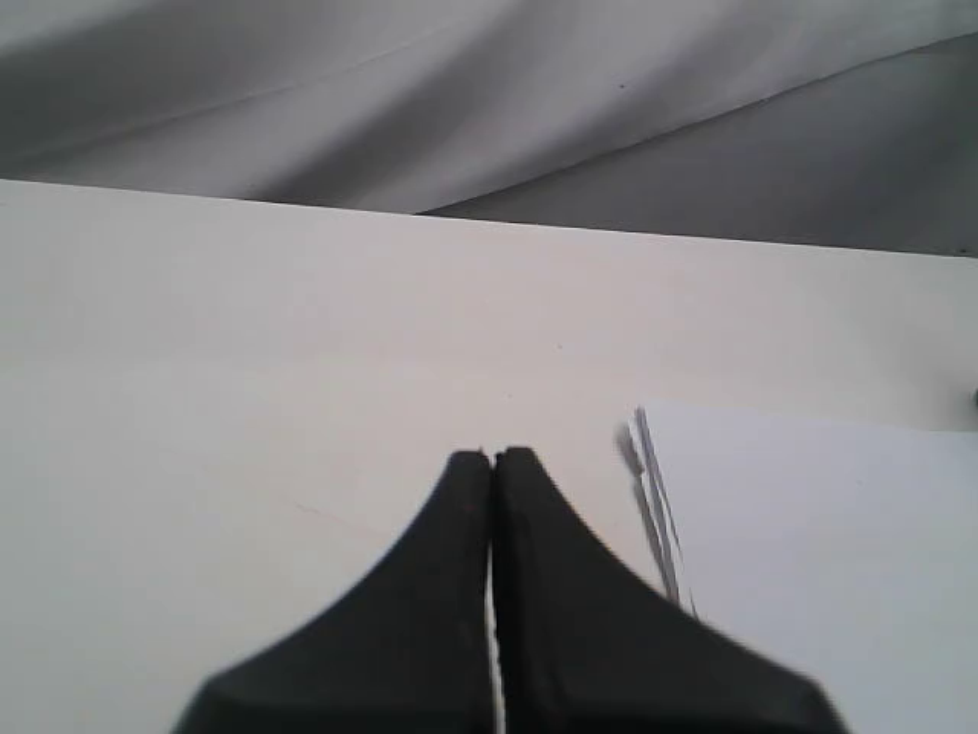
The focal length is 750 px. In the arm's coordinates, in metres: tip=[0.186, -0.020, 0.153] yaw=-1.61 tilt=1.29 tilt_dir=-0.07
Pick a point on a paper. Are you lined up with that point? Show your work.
Paper: at (830, 534)
Spot straight below the gripper: below the image
Error right in the image: about 0.198 m
Error up in the image: about 0.178 m
Image right, in the arm's axes = (cos(yaw), sin(yaw)) = (cos(-1.61), sin(-1.61)) = (-0.039, -0.999)
Image up, in the arm's axes = (-sin(yaw), cos(yaw)) = (0.999, -0.039)
Move = error right * image right + error up * image up = 0.198 * (-0.039, -0.999) + 0.178 * (0.999, -0.039) = (0.170, -0.205) m
New position = tip + move = (0.186, -0.020) + (0.170, -0.205) = (0.356, -0.225) m
Distance to move = sqrt(0.170^2 + (-0.205)^2) = 0.266 m
Lined up (within 0.02 m)? 0.266 >= 0.02, so no
